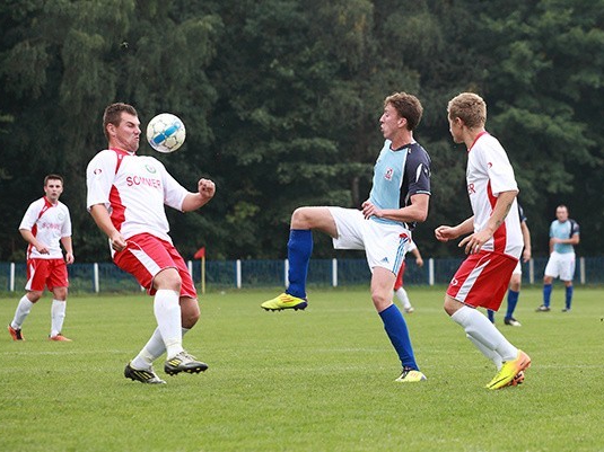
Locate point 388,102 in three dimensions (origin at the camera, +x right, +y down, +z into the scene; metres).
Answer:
(0.76, -1.08, 19.69)

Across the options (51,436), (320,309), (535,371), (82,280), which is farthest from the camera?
(82,280)

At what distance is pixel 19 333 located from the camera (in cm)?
3182

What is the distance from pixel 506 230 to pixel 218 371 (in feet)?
14.0

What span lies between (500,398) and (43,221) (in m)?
18.2

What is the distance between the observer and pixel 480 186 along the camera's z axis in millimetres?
18059

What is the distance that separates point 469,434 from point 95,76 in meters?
63.8

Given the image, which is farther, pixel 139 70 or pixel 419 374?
pixel 139 70

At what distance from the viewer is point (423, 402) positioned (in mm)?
16013

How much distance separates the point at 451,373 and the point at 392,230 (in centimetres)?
189

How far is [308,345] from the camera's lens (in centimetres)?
2825

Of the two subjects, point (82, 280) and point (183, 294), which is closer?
point (183, 294)

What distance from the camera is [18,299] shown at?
66.3 meters

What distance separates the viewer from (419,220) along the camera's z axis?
62.1ft

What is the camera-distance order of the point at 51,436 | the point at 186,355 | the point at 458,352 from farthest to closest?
the point at 458,352, the point at 186,355, the point at 51,436

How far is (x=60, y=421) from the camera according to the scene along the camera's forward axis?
14457 mm

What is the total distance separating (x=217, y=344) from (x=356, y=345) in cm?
196

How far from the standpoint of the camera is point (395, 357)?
80.0ft

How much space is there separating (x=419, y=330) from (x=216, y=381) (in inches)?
614

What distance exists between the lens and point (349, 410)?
1522cm

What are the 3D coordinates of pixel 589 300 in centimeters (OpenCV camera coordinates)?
(784, 203, 6145)

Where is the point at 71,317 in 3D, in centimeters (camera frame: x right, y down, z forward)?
(-458, 182, 4489)

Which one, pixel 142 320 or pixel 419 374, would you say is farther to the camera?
pixel 142 320
